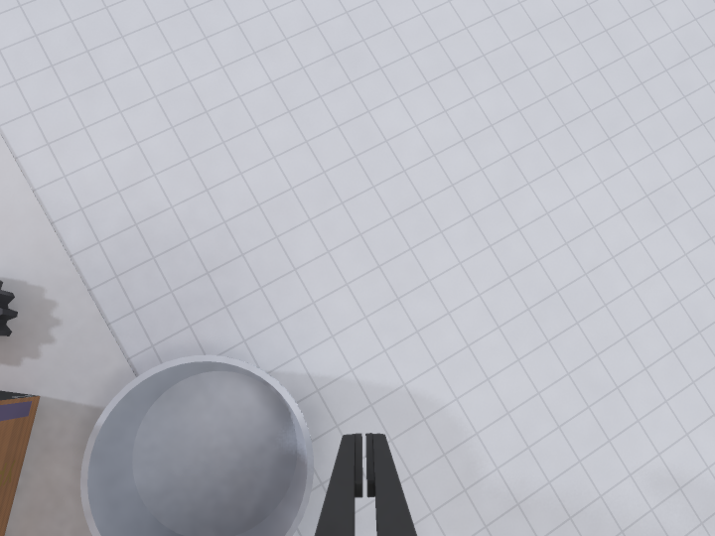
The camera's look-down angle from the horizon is 78 deg.
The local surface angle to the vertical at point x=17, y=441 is 0 deg.
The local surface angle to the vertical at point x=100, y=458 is 2 deg.
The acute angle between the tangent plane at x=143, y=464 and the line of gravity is 90 deg.
